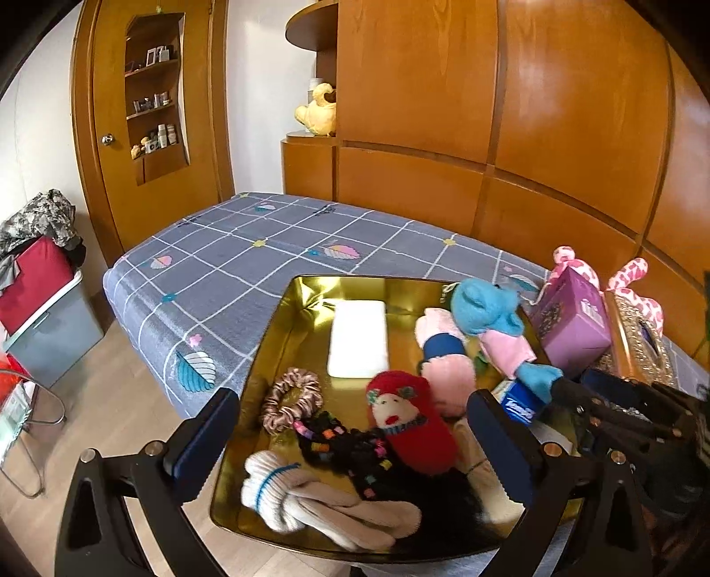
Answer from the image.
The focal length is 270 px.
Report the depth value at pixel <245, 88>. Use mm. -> 1173mm
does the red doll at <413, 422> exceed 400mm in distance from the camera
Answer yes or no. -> no
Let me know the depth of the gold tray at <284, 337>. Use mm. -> 299mm
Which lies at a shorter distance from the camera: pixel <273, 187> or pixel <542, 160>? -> pixel <542, 160>
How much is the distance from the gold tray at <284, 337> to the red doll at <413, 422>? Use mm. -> 173mm
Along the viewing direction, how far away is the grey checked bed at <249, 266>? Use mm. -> 436mm
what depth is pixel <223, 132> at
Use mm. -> 1415mm
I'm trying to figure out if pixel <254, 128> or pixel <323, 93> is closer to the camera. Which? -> pixel <323, 93>
